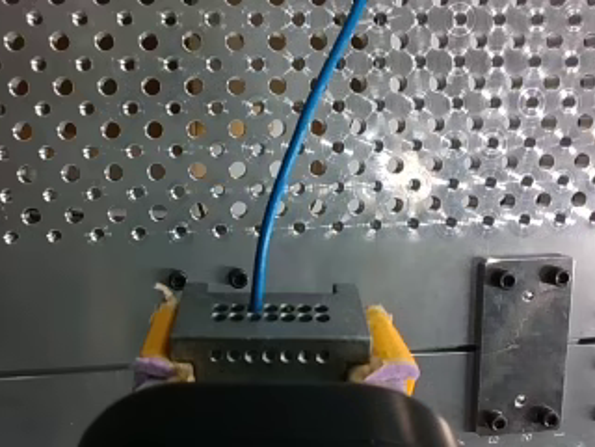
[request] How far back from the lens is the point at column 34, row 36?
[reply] It's 25.1 cm away.
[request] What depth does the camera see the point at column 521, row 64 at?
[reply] Approximately 29.0 cm.
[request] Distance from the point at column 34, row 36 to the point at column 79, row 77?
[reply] Roughly 2.6 cm in a straight line.
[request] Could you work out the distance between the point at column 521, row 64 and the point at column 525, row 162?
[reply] Around 4.9 cm, point to point.
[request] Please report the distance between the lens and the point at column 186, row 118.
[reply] Around 26.7 cm.
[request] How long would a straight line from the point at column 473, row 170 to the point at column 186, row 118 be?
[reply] It comes to 14.7 cm.
